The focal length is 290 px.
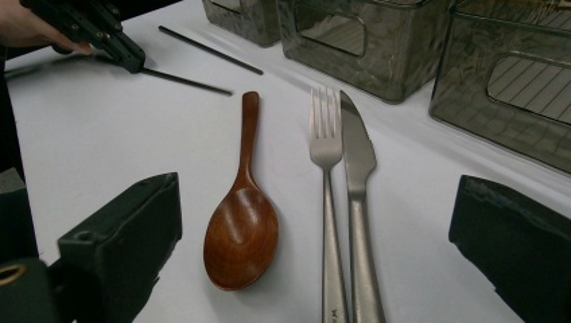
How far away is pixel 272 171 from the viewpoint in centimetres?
20.6

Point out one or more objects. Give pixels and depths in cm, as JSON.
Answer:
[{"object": "metal fork", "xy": [325, 182], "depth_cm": 18.9}, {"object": "wooden spoon", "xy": [243, 216], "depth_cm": 16.9}, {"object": "table knife", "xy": [356, 187], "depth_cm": 18.3}]

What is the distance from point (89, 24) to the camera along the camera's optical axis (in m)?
0.32

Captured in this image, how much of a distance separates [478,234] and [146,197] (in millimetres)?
88

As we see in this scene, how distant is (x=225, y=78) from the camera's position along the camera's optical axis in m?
0.31

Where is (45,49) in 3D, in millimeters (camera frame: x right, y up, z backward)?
(-380, 178, -460)

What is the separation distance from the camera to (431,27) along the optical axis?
209 mm

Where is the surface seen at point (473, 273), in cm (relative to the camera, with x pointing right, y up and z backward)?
(9.0, -5.4, -14.0)

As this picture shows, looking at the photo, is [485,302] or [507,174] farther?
[507,174]

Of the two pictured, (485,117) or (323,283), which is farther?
(485,117)

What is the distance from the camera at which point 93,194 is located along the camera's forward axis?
0.22 metres

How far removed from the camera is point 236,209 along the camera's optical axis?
0.17 metres

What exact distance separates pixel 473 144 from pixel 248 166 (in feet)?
0.50

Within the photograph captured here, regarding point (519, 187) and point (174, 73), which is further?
point (174, 73)

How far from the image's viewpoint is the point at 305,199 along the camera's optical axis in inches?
7.26

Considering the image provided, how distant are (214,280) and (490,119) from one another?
19.2 cm

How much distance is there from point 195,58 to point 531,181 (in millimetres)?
339

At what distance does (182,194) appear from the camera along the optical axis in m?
0.20
